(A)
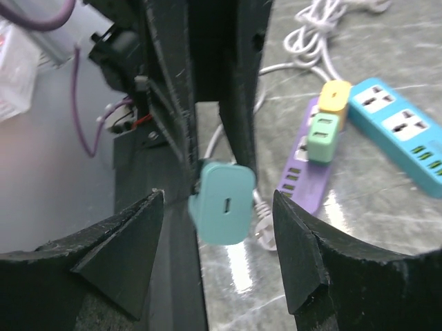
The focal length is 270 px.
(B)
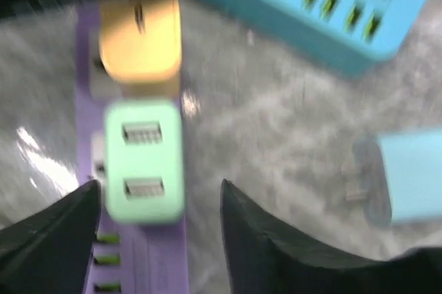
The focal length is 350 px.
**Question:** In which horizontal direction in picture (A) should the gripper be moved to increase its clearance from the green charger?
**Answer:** Left

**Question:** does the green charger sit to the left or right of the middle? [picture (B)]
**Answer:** Left

